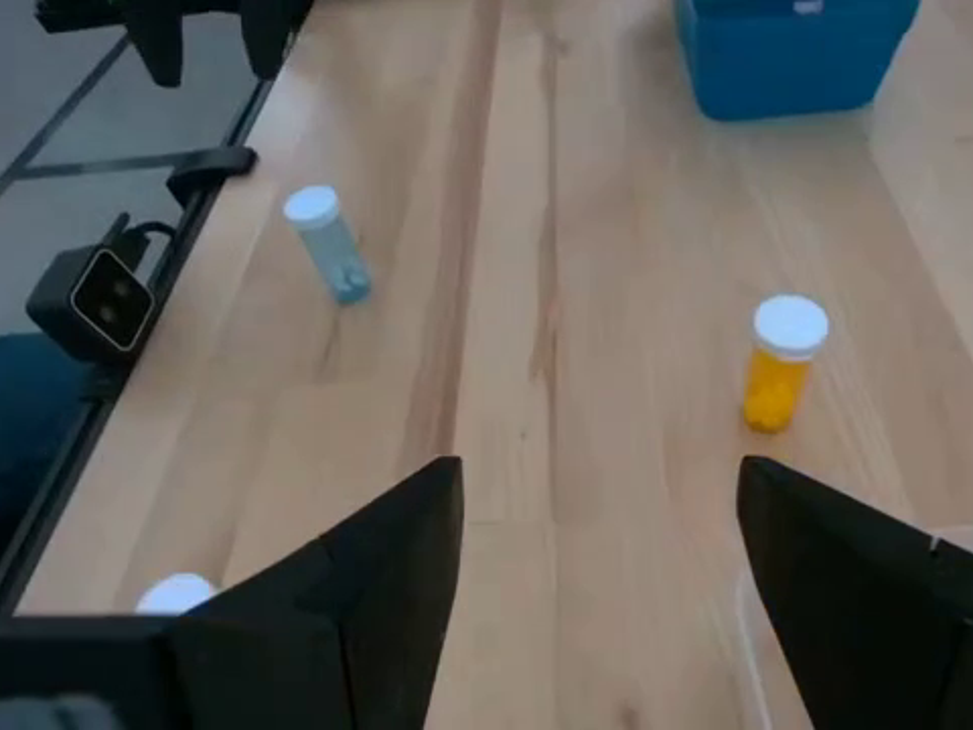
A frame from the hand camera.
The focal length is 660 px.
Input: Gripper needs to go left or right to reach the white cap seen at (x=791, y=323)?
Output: Right for the white cap seen at (x=791, y=323).
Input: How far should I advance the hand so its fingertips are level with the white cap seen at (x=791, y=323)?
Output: Something like 13.4cm.
